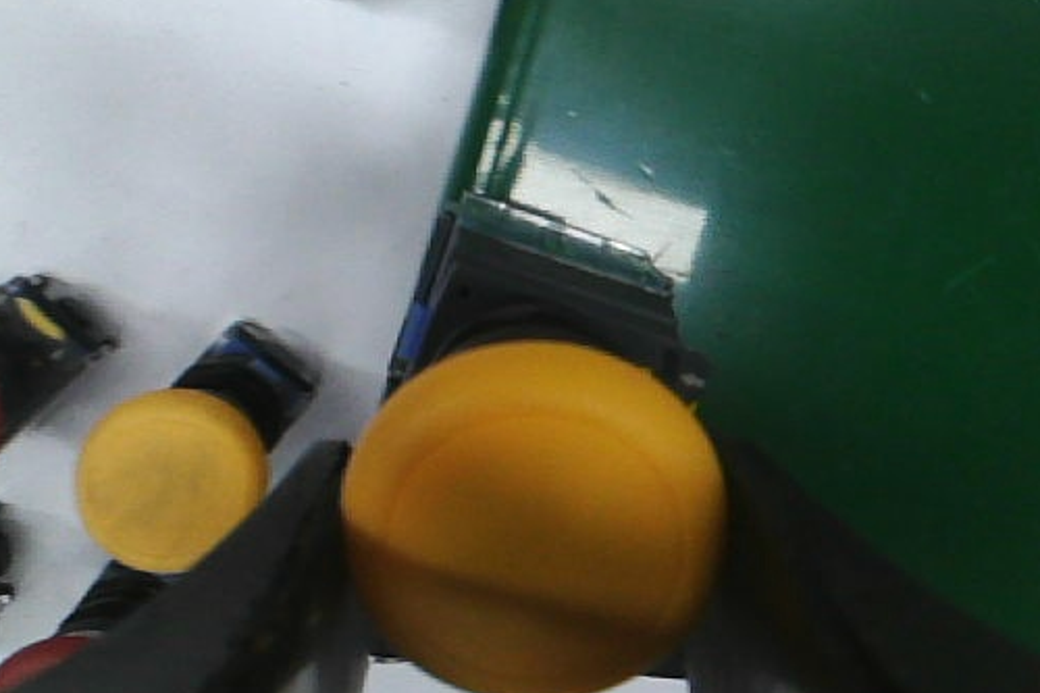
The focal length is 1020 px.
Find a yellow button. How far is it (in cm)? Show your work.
Position in the image: (533, 492)
Opposite edges: (346, 521), (722, 521)
Apparent size = 722 − 346 = 376 px
Actual size ≈ 3.9 cm
Depth = focal length × actual size / apparent size = 1020 × 3.9 / 376 = 10.6 cm
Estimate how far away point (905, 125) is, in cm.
21.7
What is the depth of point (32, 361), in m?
0.236
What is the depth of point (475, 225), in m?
0.147
